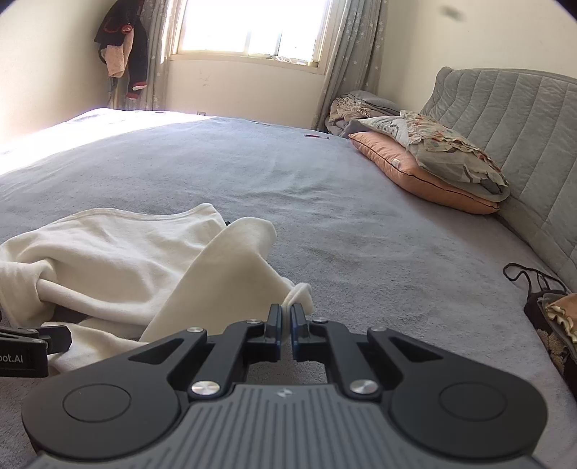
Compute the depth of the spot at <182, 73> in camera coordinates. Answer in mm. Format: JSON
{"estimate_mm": 2014}
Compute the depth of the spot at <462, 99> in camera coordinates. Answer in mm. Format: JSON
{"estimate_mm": 980}
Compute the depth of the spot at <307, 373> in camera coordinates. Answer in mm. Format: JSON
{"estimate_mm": 213}
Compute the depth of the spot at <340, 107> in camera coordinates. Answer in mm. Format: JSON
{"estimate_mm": 1970}
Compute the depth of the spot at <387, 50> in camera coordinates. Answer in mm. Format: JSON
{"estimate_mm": 1833}
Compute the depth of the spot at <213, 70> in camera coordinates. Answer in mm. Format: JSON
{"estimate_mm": 2028}
